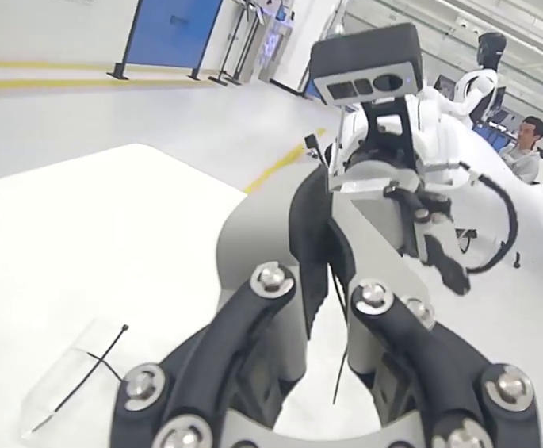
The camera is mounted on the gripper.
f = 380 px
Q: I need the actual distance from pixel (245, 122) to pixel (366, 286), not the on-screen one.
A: About 3.753 m.
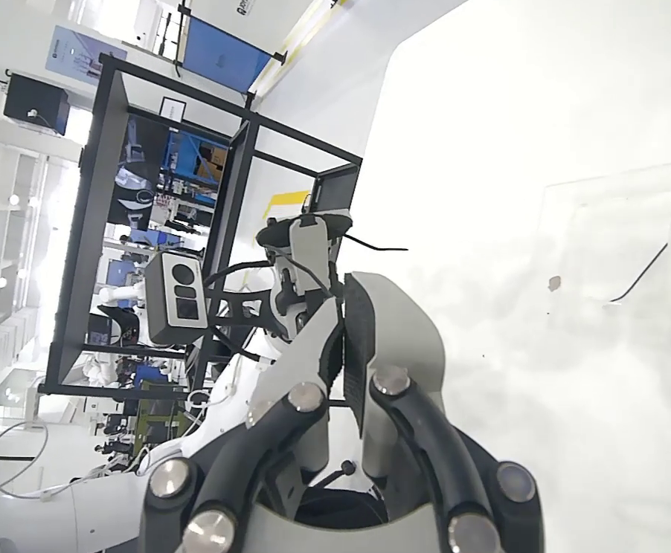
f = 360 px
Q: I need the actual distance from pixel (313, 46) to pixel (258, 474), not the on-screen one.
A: About 3.595 m.
